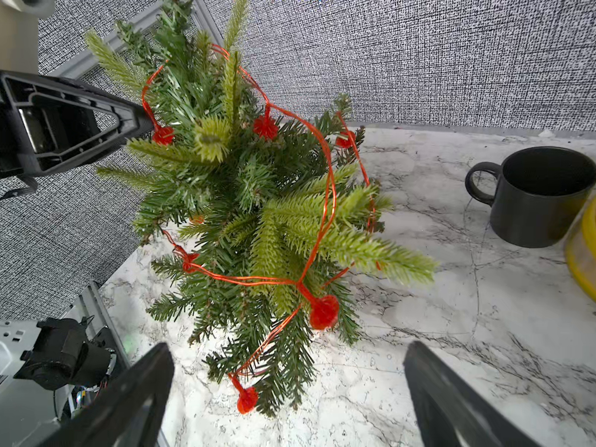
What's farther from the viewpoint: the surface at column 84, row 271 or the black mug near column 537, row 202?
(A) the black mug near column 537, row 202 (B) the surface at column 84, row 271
(B)
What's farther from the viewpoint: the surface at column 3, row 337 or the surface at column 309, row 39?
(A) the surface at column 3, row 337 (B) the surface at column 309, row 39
(B)
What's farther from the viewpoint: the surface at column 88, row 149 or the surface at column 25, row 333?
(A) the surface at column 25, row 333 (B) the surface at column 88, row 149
(A)
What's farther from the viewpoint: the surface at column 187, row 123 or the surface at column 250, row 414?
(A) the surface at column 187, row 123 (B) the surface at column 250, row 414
(B)
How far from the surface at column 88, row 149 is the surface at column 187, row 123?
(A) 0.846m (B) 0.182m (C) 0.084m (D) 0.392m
(C)
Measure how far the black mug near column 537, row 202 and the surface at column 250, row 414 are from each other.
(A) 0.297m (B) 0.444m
(B)
